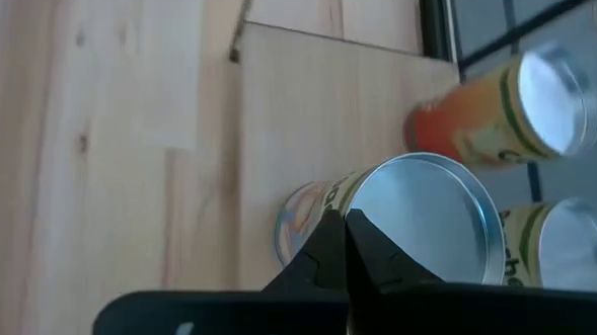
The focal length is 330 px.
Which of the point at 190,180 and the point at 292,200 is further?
the point at 190,180

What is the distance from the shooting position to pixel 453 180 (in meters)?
0.139

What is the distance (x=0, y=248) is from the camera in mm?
197

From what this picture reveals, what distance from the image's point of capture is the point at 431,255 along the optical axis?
133mm

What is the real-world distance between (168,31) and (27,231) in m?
0.165

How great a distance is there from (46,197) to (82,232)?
0.031 m

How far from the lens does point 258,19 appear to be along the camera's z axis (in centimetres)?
28.2

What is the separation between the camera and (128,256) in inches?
8.59

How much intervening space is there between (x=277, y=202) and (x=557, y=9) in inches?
8.69

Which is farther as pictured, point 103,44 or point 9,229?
point 103,44

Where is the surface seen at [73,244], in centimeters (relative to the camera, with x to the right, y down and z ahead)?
(-14.2, 4.9, 20.9)

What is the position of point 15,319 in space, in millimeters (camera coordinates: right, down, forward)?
(-164, 88, 193)

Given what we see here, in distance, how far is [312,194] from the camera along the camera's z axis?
183mm

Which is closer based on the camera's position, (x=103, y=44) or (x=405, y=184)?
(x=405, y=184)

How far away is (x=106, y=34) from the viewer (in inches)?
9.39

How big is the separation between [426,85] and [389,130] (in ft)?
0.185

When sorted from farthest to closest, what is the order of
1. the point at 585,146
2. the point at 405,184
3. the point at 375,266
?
the point at 585,146
the point at 405,184
the point at 375,266

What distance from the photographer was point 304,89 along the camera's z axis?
234 mm

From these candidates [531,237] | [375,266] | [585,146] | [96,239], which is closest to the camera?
[375,266]

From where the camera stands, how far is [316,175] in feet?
0.740

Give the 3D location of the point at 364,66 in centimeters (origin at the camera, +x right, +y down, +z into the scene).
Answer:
(5.1, -7.8, 25.5)

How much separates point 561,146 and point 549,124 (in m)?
0.014

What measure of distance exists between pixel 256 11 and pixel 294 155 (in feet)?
0.467
